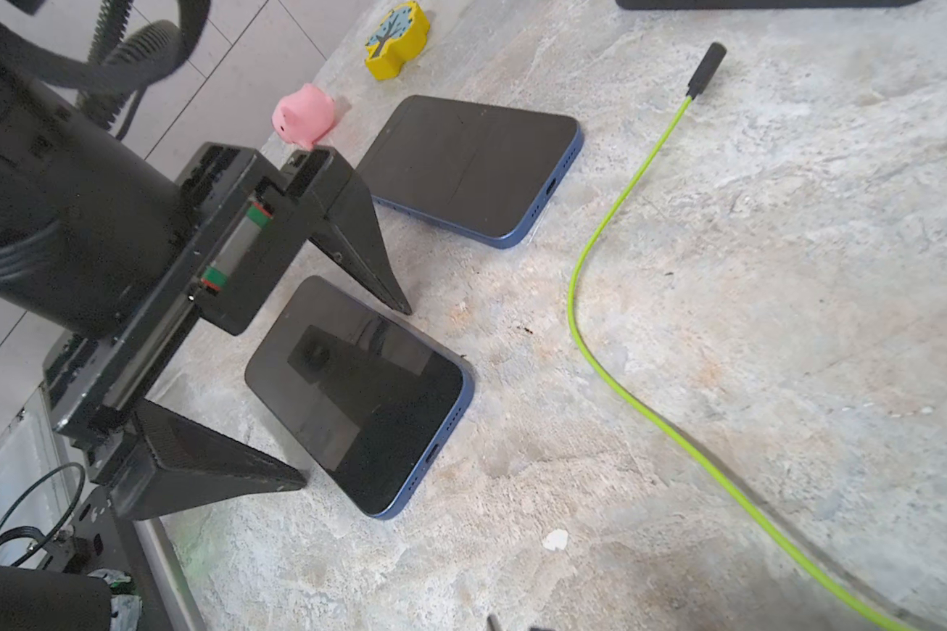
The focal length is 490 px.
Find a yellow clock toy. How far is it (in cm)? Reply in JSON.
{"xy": [397, 39], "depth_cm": 35.4}
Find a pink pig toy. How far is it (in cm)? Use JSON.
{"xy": [303, 114], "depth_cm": 36.4}
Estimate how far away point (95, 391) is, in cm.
15.9
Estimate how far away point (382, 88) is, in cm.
37.0
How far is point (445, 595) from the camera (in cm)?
18.1
